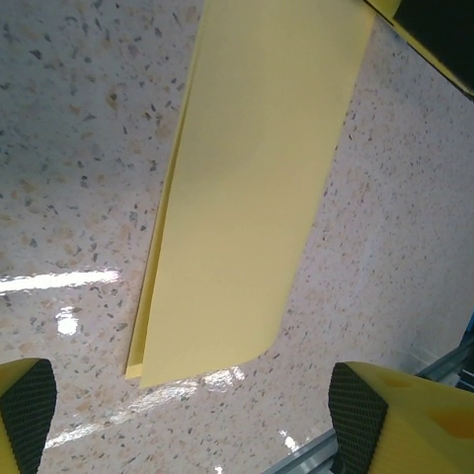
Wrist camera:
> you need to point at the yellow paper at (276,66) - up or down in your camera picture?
Up.
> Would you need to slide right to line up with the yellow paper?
Yes.
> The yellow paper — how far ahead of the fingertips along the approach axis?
9.3 centimetres.
